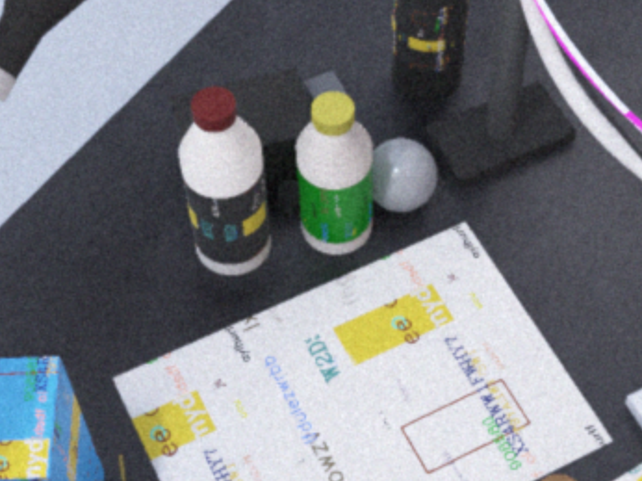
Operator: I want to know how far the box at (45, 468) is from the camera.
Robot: 0.808 meters.
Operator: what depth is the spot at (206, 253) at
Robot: 1.063 meters.
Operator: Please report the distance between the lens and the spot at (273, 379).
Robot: 1.028 meters.
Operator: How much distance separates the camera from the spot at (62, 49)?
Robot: 2.327 meters.
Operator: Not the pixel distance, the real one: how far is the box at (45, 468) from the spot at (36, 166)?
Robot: 1.440 meters.
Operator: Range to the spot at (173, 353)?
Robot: 1.042 meters.
